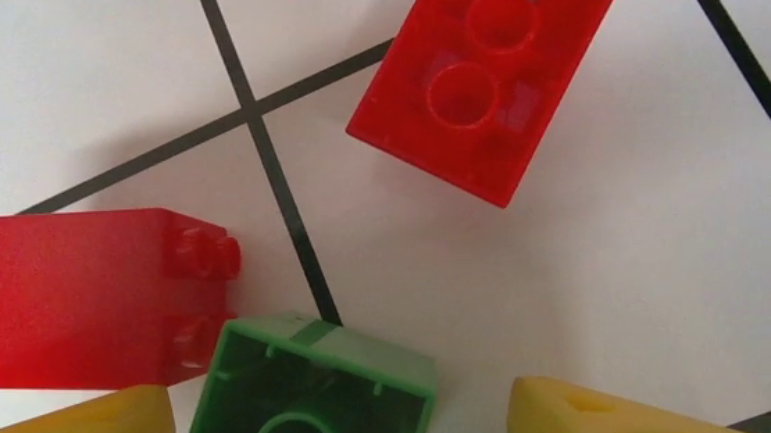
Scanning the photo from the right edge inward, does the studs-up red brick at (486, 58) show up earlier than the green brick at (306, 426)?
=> Yes
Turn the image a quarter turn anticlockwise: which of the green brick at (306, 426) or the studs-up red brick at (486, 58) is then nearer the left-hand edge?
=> The studs-up red brick
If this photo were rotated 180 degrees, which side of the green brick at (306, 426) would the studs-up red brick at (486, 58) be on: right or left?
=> Left
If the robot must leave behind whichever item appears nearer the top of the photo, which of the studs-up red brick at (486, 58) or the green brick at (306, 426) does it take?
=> The green brick
